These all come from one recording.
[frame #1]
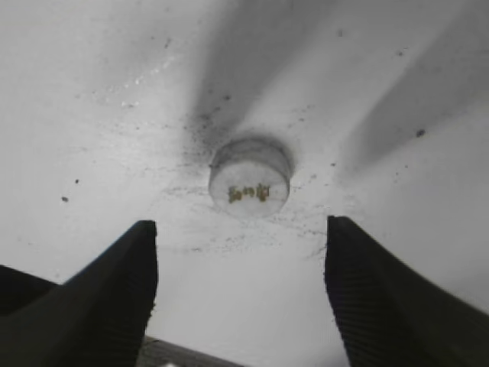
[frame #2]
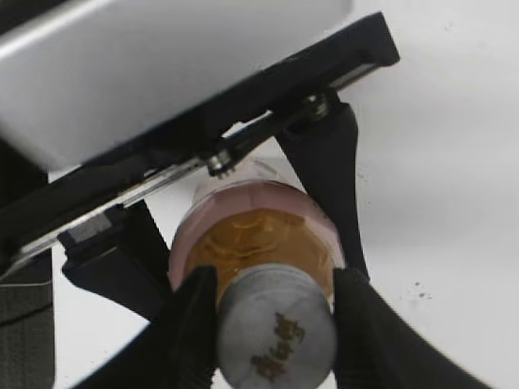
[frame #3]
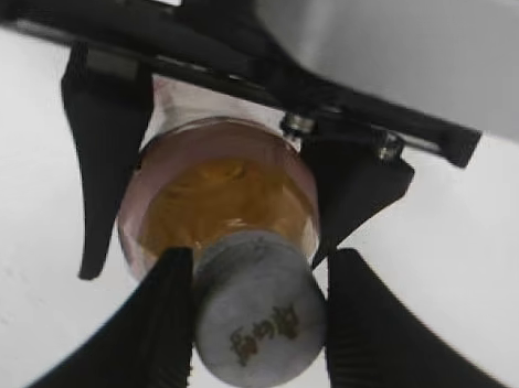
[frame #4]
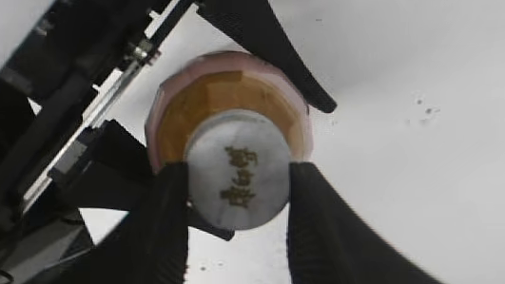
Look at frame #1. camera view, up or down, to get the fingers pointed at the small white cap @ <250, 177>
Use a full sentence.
In my own camera frame, to point at the small white cap @ <250, 177> I have to go up.
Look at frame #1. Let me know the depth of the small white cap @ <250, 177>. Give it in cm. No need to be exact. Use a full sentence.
The estimated depth of the small white cap @ <250, 177> from the camera is 13 centimetres.
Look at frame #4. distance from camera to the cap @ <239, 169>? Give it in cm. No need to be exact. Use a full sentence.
The depth at the cap @ <239, 169> is 12 centimetres.
